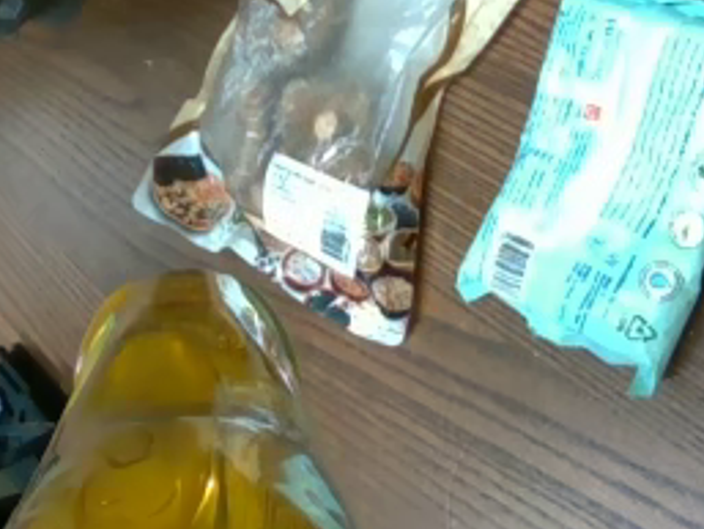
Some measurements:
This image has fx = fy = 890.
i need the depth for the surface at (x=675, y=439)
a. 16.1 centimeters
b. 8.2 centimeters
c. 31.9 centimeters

c

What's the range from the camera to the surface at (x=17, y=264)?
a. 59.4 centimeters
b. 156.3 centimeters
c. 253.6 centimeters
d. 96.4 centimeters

a

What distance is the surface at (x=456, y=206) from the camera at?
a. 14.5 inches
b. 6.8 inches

a

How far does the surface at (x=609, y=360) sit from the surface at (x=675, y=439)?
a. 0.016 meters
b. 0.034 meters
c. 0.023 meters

b

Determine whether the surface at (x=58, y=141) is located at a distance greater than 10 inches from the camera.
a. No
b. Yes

b

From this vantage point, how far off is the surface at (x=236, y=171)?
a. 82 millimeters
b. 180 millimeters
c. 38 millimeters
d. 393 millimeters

d

